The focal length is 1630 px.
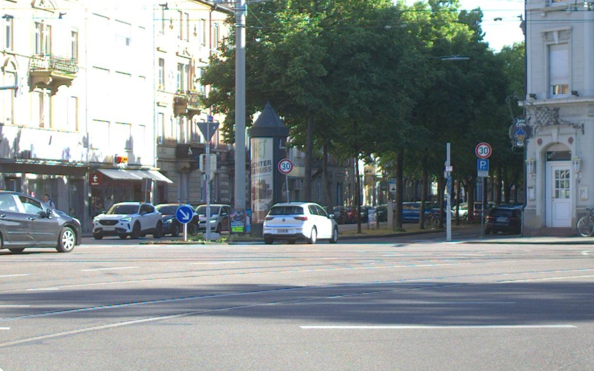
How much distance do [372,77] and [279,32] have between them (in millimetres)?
4319

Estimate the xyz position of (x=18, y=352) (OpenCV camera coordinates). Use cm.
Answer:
(-243, 145, 1410)

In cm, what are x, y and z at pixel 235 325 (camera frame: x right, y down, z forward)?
(-65, 147, 1710)

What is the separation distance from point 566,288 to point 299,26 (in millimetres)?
45058

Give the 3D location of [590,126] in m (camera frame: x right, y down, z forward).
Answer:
(10.44, -2.09, 58.32)

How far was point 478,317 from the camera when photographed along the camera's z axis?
18.6 meters

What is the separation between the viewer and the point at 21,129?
253ft

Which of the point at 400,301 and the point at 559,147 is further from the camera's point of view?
the point at 559,147

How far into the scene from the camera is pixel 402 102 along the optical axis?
2742 inches

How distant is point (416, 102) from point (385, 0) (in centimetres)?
737

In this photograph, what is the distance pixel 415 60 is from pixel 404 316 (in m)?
51.2

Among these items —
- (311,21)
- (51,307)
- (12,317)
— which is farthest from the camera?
(311,21)

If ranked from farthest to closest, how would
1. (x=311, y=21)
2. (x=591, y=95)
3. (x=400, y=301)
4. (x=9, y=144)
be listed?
(x=9, y=144), (x=311, y=21), (x=591, y=95), (x=400, y=301)

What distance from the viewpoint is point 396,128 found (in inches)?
3081

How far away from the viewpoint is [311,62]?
217 feet

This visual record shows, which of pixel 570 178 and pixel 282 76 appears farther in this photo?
pixel 282 76

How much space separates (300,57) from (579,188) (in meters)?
14.4

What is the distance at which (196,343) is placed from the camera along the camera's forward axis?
599 inches

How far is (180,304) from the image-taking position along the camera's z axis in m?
19.7

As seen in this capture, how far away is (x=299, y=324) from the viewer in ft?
57.3

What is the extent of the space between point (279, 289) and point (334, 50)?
43933 millimetres

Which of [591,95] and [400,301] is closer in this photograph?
[400,301]

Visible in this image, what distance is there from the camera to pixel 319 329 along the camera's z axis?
1683 cm
